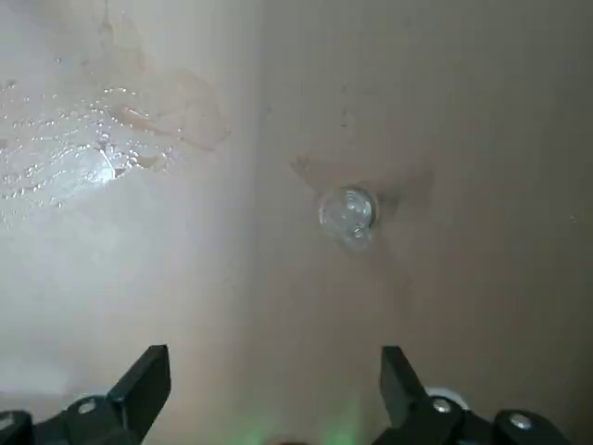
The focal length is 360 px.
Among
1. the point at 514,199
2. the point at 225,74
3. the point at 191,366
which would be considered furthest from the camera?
the point at 191,366

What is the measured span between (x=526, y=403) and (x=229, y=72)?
80.8 cm

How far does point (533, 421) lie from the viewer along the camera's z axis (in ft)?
0.290

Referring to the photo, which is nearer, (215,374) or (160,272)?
(160,272)

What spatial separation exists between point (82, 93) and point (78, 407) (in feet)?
1.983

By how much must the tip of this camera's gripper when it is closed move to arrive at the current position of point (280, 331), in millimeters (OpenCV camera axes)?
(-24, 142, 502)

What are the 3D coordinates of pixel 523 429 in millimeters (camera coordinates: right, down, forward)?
(54, 50, 86)

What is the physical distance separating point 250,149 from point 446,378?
0.554 meters

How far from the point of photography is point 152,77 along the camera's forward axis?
21.95 inches

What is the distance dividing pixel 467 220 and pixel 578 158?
197 millimetres

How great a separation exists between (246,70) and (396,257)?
391 mm

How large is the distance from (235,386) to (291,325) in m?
0.168

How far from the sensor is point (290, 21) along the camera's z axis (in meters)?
0.536

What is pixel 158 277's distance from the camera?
25.04 inches

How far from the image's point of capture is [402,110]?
0.563 metres

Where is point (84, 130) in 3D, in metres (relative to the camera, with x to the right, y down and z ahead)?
(-0.346, -0.152, 0.578)

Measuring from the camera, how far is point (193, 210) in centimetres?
60.6

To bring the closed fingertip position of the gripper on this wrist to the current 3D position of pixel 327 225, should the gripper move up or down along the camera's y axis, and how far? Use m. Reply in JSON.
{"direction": "up", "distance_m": 0.052}

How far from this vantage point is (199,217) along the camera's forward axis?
609 millimetres

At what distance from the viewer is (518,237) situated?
608 mm

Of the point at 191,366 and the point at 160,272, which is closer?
the point at 160,272

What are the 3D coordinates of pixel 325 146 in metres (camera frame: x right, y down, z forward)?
(0.045, -0.126, 0.578)

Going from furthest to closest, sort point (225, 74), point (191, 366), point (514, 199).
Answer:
point (191, 366)
point (514, 199)
point (225, 74)

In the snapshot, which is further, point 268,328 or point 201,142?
point 268,328

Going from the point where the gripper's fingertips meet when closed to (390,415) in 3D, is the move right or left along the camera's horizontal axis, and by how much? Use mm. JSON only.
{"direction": "right", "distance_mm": 43}

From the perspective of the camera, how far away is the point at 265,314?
0.650m

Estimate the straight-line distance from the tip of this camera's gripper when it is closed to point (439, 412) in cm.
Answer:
7.8
